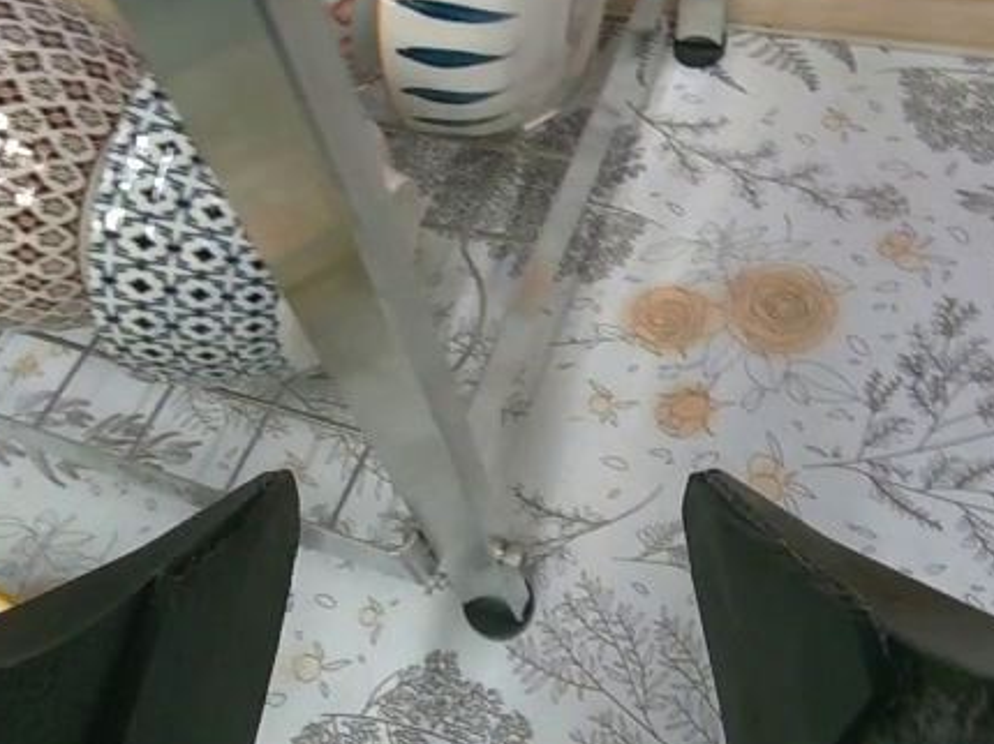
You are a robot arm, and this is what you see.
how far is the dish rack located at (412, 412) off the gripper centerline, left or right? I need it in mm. left: 14
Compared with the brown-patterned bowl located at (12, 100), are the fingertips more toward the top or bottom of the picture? bottom
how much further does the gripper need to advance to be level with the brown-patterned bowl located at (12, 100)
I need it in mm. 140
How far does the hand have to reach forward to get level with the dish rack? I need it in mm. 19
